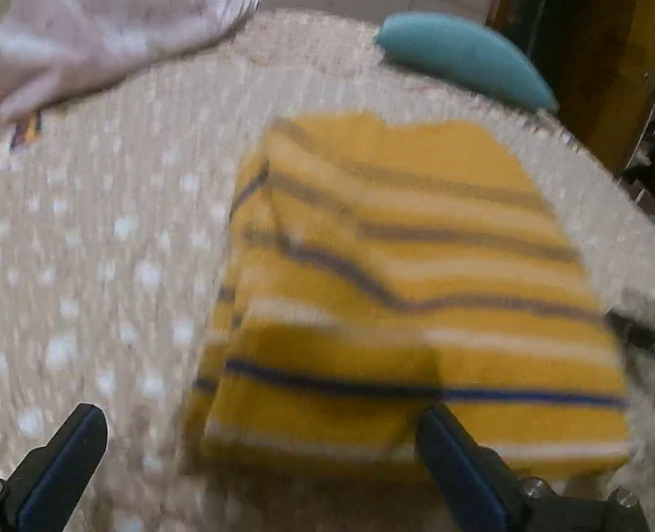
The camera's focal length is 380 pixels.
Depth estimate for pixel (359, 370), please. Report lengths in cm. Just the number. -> 11.8
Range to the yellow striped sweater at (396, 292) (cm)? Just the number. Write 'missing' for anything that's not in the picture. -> 14.5
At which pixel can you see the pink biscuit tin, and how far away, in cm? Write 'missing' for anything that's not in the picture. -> missing
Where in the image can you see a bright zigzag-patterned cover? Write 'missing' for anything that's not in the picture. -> missing
